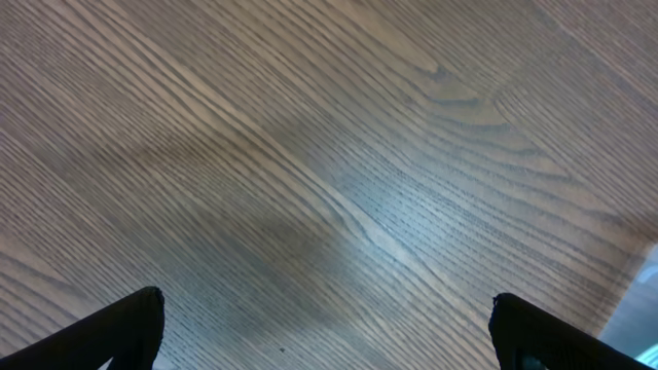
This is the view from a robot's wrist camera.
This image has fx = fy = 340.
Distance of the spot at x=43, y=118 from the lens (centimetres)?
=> 22.4 cm.
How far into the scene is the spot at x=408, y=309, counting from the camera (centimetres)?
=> 23.8 cm.
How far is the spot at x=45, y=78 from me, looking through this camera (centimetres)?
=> 22.5 cm.
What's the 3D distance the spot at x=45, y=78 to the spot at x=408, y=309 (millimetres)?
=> 298 mm.
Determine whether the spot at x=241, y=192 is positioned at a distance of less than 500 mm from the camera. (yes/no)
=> Yes.
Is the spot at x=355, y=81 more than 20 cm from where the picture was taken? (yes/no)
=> Yes.
